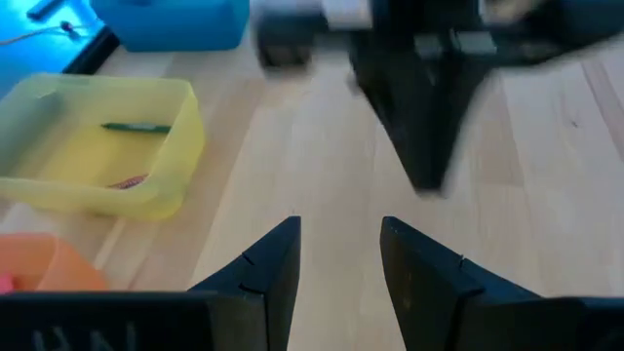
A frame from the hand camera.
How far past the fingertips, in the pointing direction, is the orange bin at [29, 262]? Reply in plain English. Counting only the direction the gripper points, the orange bin is ahead of the jaw tips by 12.4 cm.
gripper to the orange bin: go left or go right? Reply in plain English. Relative to the gripper, the orange bin is on the left.
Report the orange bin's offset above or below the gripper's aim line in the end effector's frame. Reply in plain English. On the wrist cam picture, the orange bin is away from where the fingers aim, vertically, by 9.9 cm down.
